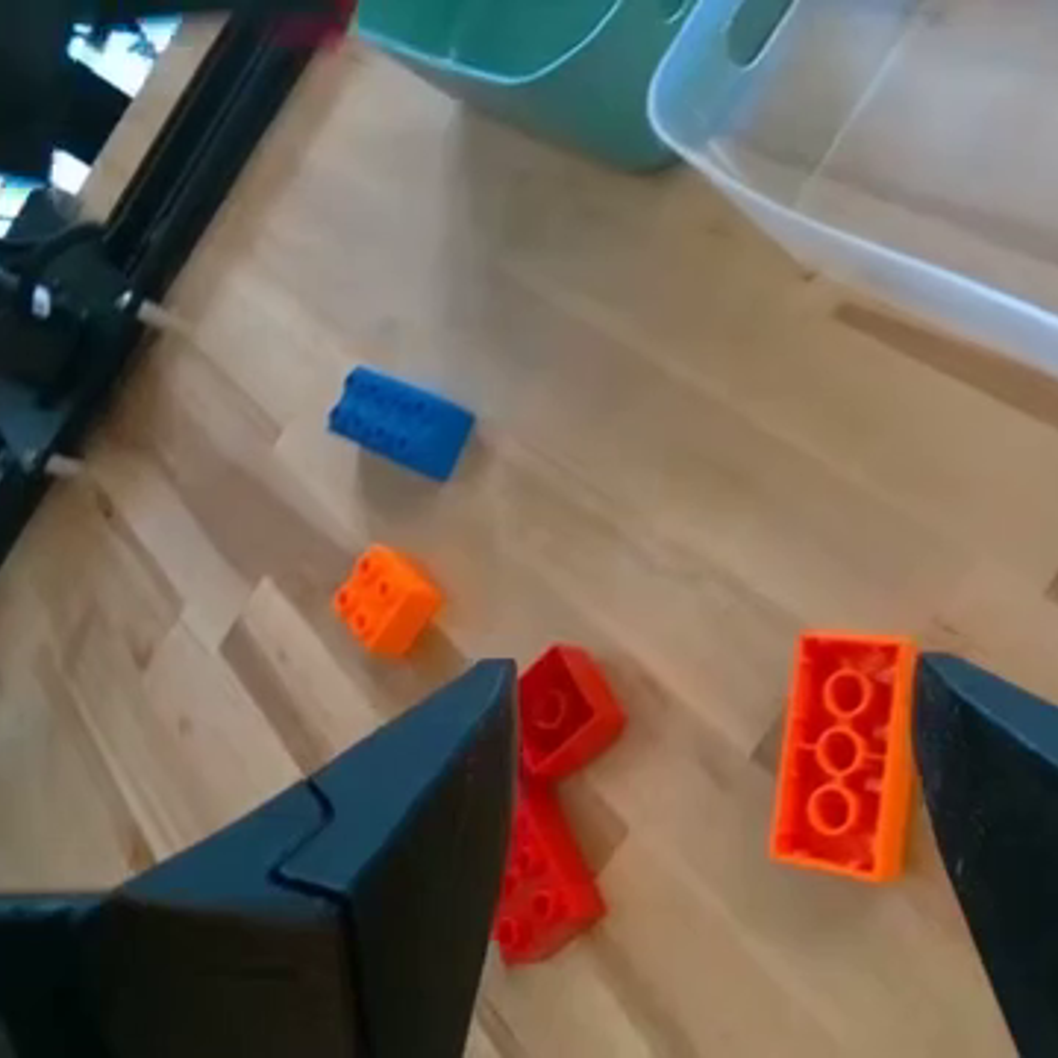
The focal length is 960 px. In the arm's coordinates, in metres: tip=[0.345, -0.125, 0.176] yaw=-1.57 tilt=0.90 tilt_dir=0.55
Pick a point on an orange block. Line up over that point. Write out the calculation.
Orange block: pixel (386, 598)
Going straight down, the gripper lands at: (1053, 816)
Offset right in the image ~ -0.229 m
Offset up in the image ~ 0.089 m
Image right, in the arm's axes = (cos(yaw), sin(yaw)) = (cos(-1.57), sin(-1.57)) = (0.001, -1.000)
Image up, in the arm's axes = (-sin(yaw), cos(yaw)) = (1.000, 0.001)
Move = offset right * image right + offset up * image up = -0.229 * (0.001, -1.000) + 0.089 * (1.000, 0.001) = (0.089, 0.229) m
Target = tip + move = (0.345, -0.125) + (0.089, 0.229) = (0.434, 0.104) m
Distance to move = sqrt(0.089**2 + 0.229**2) = 0.246 m
Lined up to begin with (within 0.02 m)? 0.246 >= 0.02, so no
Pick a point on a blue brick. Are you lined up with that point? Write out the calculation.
Blue brick: pixel (392, 415)
Going straight down, the gripper lands at: (1053, 816)
Offset right in the image ~ -0.233 m
Offset up in the image ~ 0.170 m
Image right, in the arm's axes = (cos(yaw), sin(yaw)) = (cos(-1.57), sin(-1.57)) = (0.001, -1.000)
Image up, in the arm's axes = (-sin(yaw), cos(yaw)) = (1.000, 0.001)
Move = offset right * image right + offset up * image up = -0.233 * (0.001, -1.000) + 0.170 * (1.000, 0.001) = (0.170, 0.233) m
Target = tip + move = (0.345, -0.125) + (0.170, 0.233) = (0.515, 0.108) m
Distance to move = sqrt(0.170**2 + 0.233**2) = 0.288 m
Lined up (within 0.02 m)? 0.288 >= 0.02, so no
